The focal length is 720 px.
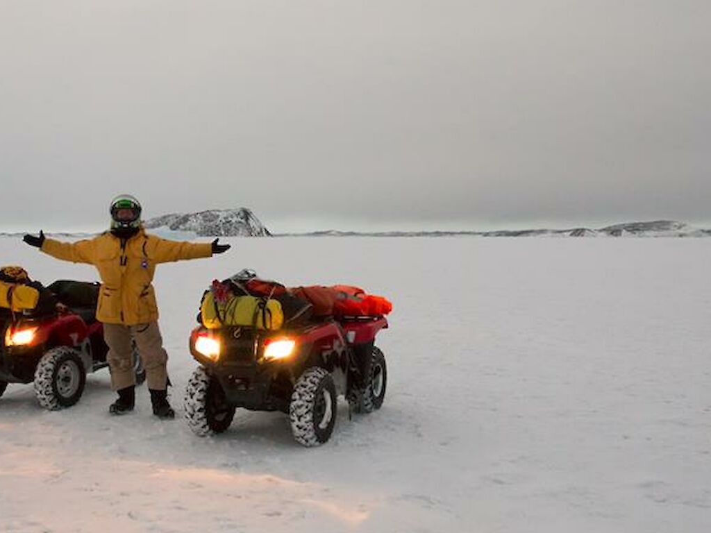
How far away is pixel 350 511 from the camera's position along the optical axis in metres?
4.44

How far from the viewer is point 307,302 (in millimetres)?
6118

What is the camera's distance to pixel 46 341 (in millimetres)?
7004

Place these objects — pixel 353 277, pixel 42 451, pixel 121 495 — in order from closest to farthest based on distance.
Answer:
pixel 121 495, pixel 42 451, pixel 353 277

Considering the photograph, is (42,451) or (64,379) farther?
(64,379)

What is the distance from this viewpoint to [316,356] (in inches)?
245

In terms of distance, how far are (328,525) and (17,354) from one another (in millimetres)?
4119

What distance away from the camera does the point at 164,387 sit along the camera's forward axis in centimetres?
667

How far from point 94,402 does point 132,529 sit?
3499mm

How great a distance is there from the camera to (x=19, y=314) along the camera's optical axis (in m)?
6.88

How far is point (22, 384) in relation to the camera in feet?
26.4

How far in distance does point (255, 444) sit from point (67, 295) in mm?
3215

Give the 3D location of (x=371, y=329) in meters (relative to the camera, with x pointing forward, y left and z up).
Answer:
(6.80, -0.15, -0.59)

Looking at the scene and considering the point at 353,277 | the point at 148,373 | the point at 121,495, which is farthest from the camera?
the point at 353,277

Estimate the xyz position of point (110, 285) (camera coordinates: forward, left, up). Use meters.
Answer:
(6.45, 2.20, -0.17)

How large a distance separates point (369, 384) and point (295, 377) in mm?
1184

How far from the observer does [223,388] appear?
597 cm

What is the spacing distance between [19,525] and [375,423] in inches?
132

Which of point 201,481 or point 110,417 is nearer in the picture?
point 201,481

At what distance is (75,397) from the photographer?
7.08 meters

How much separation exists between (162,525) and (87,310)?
13.7ft

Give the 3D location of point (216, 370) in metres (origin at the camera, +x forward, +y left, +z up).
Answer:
(5.85, 1.13, -0.85)

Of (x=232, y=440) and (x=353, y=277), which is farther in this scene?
(x=353, y=277)
